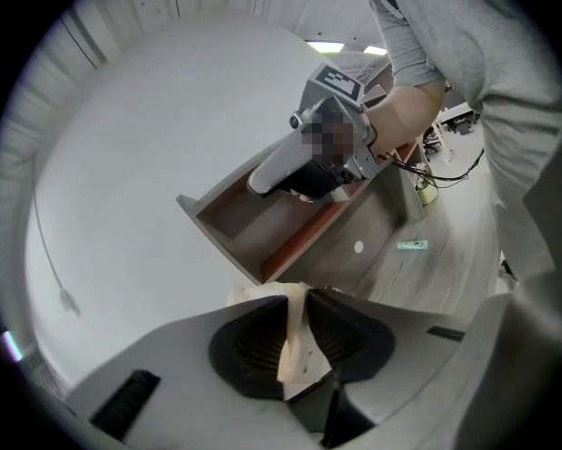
pixel column 196, row 298 camera distance (centimetres): 37.3
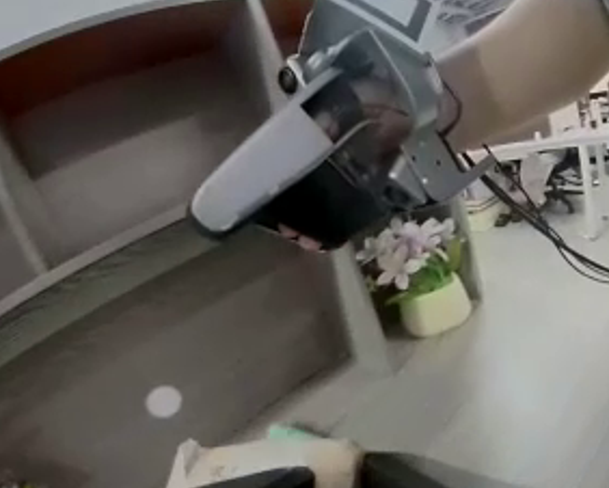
the flower pot at column 426, row 275 camera distance (centimetres): 50.8
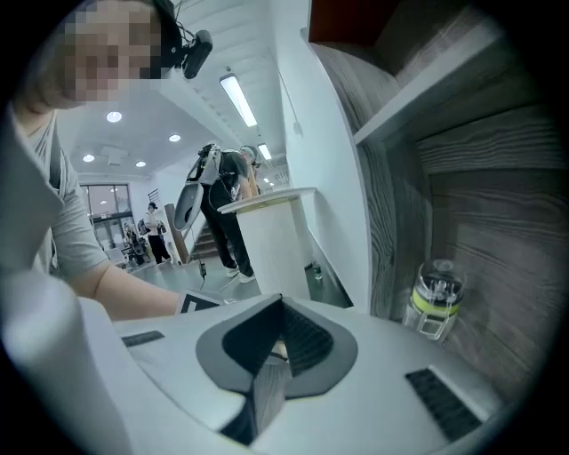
pixel column 168, row 222 camera distance (centimetres): 215.8
